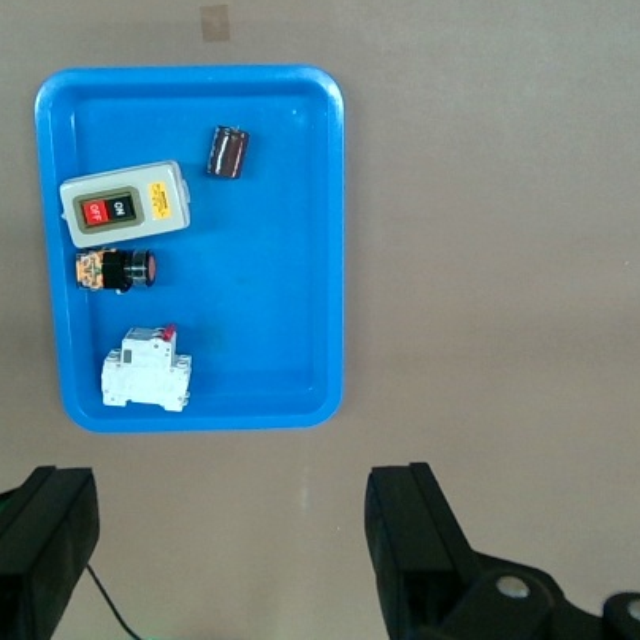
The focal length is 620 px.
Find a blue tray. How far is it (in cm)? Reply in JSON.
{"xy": [251, 279], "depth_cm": 58.4}
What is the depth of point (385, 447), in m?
0.627
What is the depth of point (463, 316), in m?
0.598
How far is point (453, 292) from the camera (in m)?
0.592
